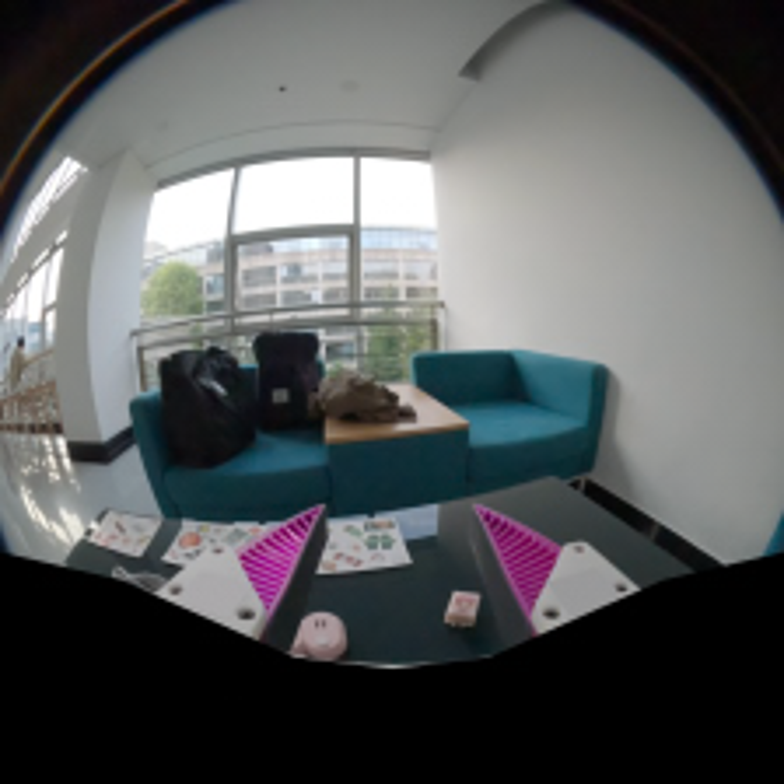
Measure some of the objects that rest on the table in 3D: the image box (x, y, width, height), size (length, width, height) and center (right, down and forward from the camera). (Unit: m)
1. small pink box: [444, 592, 36, 34]; [0.044, 0.039, 0.034]; [0.095, 0.296, 0.325] m

